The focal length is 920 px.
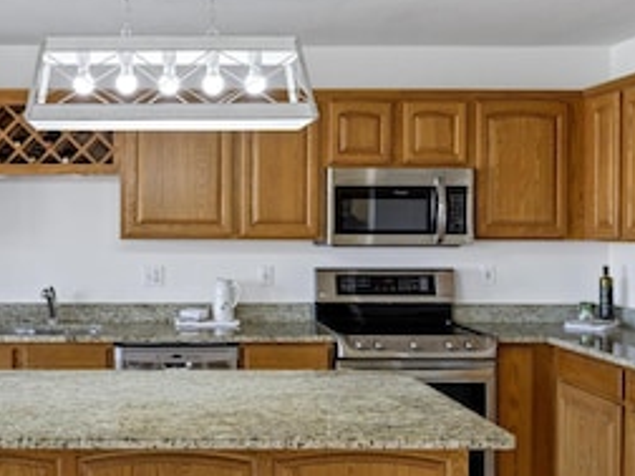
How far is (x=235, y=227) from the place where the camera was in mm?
4994

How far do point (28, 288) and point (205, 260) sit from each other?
1.02 metres

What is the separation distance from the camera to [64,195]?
5.11 meters

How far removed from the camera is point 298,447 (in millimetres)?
2406

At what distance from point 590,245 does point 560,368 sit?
1021 mm

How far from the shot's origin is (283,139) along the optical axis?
500 cm

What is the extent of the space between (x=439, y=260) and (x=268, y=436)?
125 inches

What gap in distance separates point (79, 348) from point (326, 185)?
1.59m

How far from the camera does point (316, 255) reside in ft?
17.5

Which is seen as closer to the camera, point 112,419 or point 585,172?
point 112,419

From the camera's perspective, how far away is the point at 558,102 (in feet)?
17.3

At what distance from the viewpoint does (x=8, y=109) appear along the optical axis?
15.6 ft

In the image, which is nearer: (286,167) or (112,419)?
(112,419)

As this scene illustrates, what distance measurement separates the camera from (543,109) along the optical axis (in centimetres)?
525

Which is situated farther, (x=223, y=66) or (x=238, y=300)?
(x=238, y=300)

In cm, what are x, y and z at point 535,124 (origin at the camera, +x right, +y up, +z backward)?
(114, 61, -525)

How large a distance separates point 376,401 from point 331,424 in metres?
0.38

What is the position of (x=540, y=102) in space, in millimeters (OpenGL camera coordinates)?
(1164, 731, -5242)

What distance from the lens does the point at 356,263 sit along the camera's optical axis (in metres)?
5.39

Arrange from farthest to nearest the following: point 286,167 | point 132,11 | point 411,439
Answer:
1. point 286,167
2. point 132,11
3. point 411,439

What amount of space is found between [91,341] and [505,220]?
232 centimetres

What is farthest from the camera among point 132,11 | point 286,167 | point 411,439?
point 286,167

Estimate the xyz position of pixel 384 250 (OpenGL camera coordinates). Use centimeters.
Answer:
(36, -7, -542)
